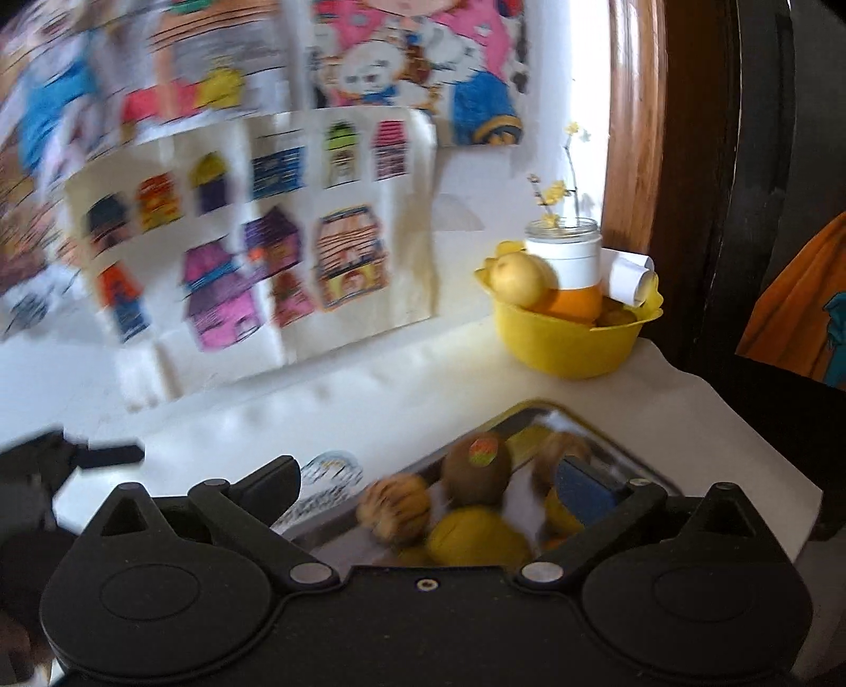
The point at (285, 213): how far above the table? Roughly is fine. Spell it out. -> Nineteen centimetres.
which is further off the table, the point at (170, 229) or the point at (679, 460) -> The point at (170, 229).
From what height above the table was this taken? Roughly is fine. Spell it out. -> Twenty-eight centimetres.
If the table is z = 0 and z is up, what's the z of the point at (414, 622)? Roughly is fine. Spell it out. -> Twenty-two centimetres.
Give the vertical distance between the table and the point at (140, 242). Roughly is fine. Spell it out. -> Twenty-one centimetres.
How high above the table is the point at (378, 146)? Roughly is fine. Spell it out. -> Twenty-four centimetres.
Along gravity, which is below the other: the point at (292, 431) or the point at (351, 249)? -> The point at (292, 431).
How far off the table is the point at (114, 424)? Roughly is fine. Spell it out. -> Three centimetres.
